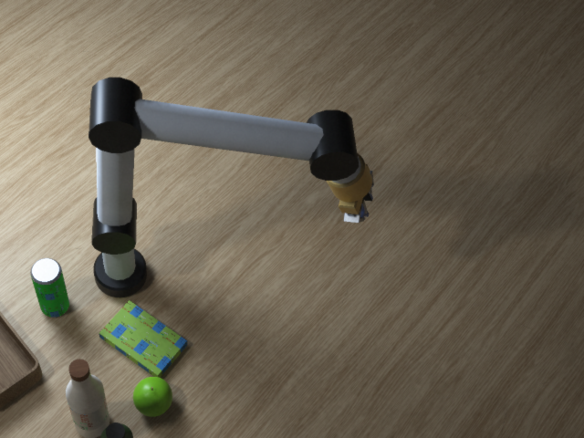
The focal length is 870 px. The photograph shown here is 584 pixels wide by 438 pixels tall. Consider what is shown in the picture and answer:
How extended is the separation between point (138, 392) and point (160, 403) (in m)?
0.042

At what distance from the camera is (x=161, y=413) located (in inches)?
58.68

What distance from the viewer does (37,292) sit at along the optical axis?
1.522m

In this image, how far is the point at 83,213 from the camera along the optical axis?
1.725 m

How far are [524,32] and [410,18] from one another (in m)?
0.278

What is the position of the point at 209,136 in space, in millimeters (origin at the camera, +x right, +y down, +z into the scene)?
(-121, -121, 1274)

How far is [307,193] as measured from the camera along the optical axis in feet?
5.928

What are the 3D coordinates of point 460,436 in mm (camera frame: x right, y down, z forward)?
(298, 385, 1557)

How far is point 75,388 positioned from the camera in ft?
4.395

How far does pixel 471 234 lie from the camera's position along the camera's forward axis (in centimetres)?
179.5

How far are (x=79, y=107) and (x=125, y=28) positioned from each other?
25.2 centimetres

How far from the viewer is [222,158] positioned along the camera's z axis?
183.3 cm

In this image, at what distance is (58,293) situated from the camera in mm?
1531

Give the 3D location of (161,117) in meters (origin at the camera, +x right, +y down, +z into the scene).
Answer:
(-0.187, -0.146, 1.252)

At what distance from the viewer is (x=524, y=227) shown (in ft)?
5.963
